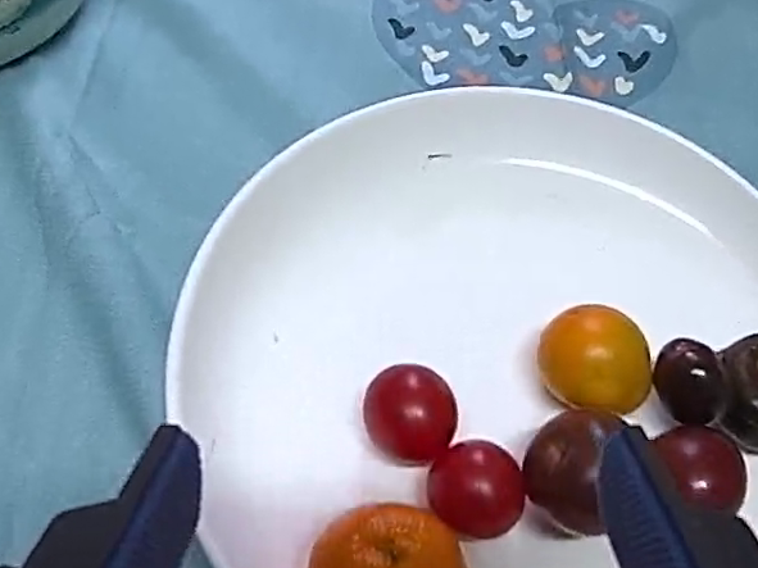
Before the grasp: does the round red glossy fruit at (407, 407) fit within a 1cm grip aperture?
No.
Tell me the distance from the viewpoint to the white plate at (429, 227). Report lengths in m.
0.315m.
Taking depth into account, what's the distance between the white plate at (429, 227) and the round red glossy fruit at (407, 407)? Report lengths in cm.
9.4cm.
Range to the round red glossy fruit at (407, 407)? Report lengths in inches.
9.5in.
